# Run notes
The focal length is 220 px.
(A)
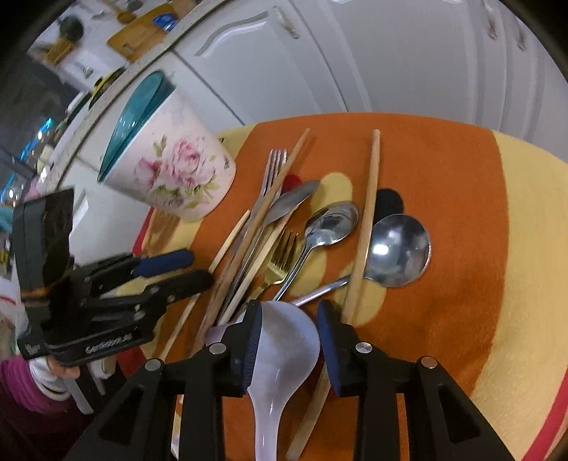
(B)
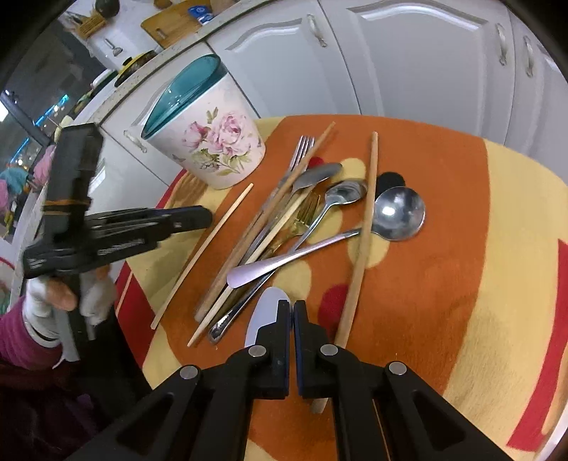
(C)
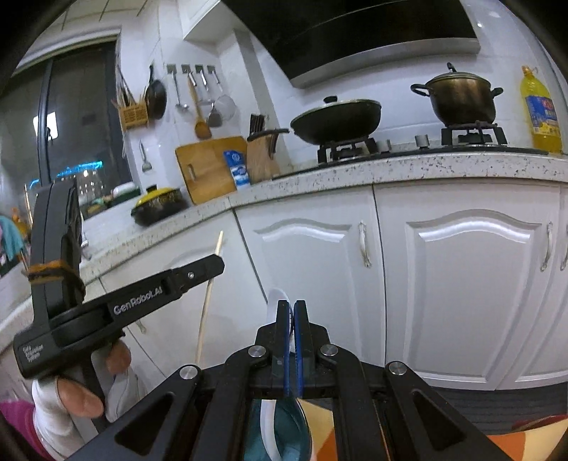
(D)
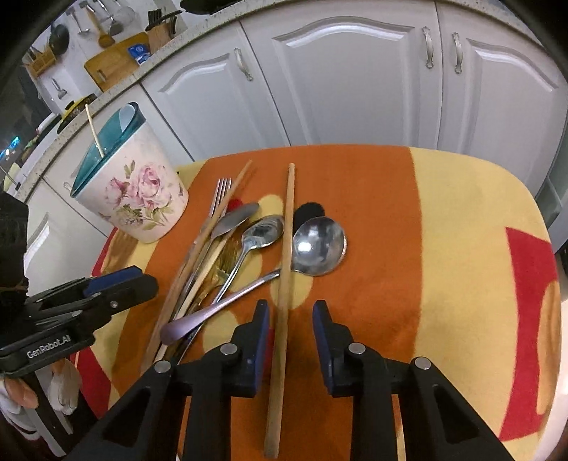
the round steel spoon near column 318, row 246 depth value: 135 mm
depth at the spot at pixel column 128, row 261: 229 mm
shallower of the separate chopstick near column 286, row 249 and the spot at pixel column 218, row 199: the separate chopstick near column 286, row 249
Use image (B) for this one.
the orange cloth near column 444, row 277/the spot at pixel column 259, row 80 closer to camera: the orange cloth near column 444, row 277
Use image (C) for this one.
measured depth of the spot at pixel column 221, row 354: 668 mm
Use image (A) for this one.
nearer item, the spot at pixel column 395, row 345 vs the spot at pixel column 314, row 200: the spot at pixel column 395, row 345
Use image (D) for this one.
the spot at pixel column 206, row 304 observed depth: 159 mm
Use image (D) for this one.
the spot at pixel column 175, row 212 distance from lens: 223 mm
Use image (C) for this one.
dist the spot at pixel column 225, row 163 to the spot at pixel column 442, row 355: 1132 mm
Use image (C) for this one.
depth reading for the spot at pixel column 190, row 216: 554 mm
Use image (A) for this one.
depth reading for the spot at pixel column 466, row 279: 90 mm
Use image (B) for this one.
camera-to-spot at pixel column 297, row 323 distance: 103 mm
